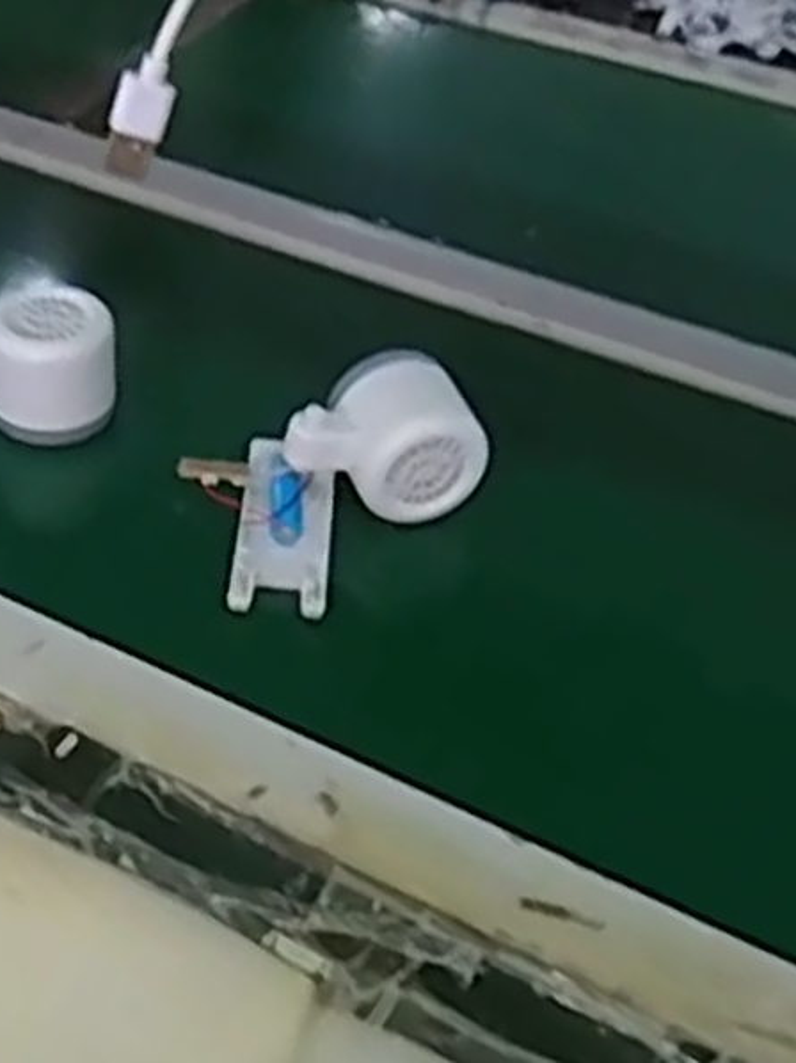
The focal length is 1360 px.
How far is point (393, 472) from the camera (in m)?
0.544
